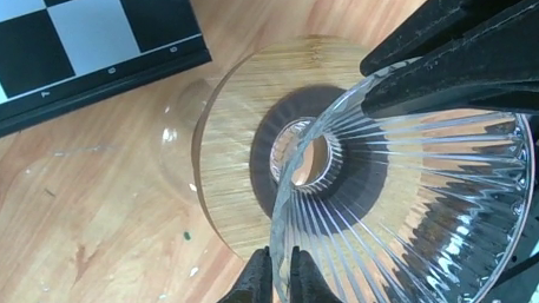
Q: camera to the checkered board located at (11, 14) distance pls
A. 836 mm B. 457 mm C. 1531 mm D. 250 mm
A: D. 250 mm
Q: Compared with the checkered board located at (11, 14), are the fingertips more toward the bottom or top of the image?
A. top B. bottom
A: B. bottom
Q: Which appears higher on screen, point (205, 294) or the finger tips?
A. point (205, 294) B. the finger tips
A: B. the finger tips
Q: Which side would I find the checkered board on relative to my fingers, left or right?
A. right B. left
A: B. left
